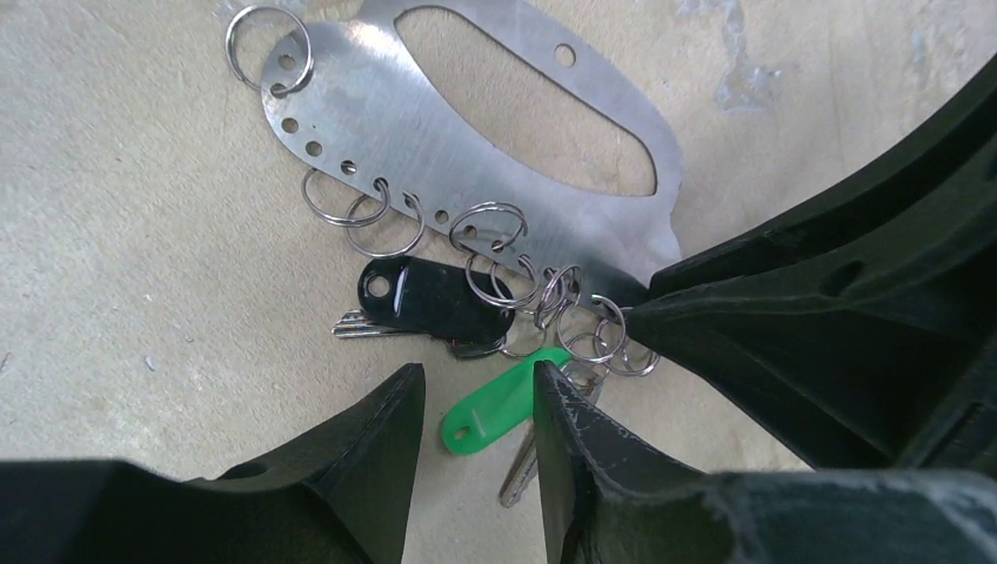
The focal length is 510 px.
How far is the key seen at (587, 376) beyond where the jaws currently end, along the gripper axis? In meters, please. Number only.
0.015
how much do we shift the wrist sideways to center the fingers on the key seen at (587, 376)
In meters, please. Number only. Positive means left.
-0.036
